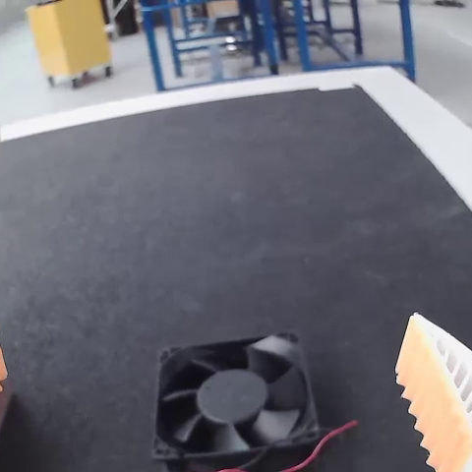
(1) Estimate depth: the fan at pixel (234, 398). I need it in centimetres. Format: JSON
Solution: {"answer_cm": 30.6}
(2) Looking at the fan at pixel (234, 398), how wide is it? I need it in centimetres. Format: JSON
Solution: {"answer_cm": 9.1}
